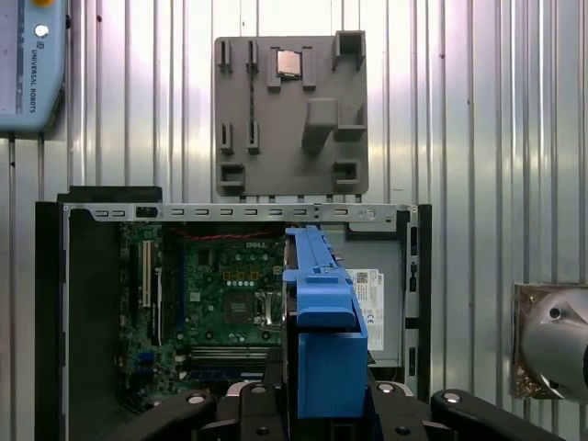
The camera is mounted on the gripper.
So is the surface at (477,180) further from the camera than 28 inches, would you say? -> no
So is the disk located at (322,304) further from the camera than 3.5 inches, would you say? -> yes
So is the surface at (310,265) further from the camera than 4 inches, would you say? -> yes
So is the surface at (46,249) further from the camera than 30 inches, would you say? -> no
